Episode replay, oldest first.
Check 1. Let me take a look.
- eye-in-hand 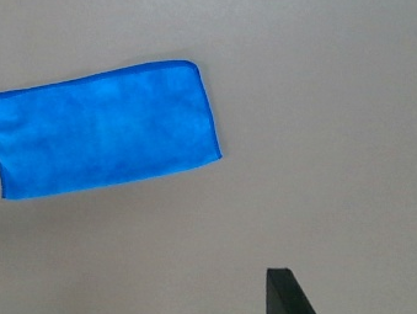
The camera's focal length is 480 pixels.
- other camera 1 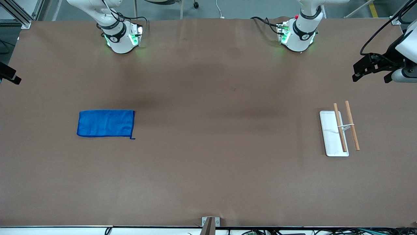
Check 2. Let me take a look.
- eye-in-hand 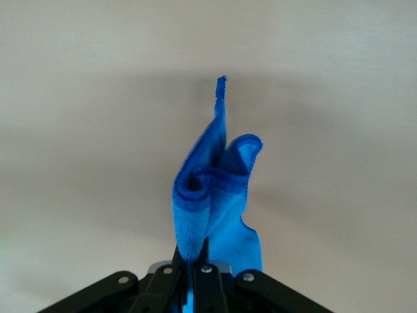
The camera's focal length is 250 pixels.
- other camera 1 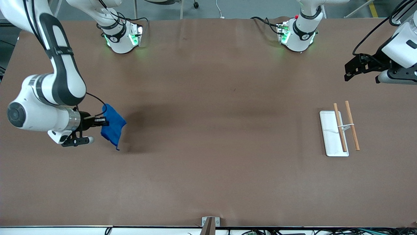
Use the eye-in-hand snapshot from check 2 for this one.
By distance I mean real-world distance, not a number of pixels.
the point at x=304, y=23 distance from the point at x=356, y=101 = 9.7 cm
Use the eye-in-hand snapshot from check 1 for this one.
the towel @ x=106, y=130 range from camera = 62.4 cm
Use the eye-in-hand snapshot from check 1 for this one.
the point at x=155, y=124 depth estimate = 63.0 cm
